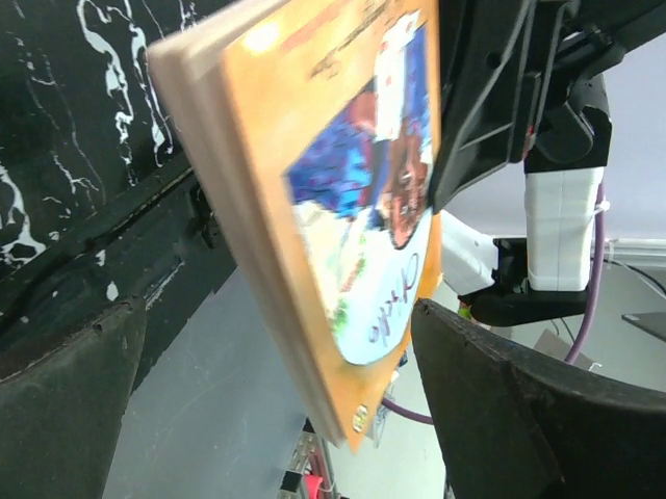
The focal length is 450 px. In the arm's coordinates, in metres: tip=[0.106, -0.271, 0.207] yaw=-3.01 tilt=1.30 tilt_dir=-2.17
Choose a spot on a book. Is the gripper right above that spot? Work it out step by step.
Book: at (296, 80)
Going straight down, the gripper lands at: (276, 307)
Offset right in the image: about -0.015 m, ignoring height (the point only appears right of the landing spot because of the viewpoint)
Offset up in the image: about 0.068 m
Image right, in the arm's axes = (cos(yaw), sin(yaw)) = (cos(-3.01), sin(-3.01)) = (-0.991, -0.131)
Image up, in the arm's axes = (-sin(yaw), cos(yaw)) = (0.131, -0.991)
Move = offset right * image right + offset up * image up = -0.015 * (-0.991, -0.131) + 0.068 * (0.131, -0.991) = (0.024, -0.065) m
New position = tip + move = (0.106, -0.271) + (0.024, -0.065) = (0.130, -0.336) m
Distance to move = sqrt(0.024^2 + (-0.065)^2) = 0.069 m
Lined up (within 0.02 m)? 0.069 >= 0.02, so no
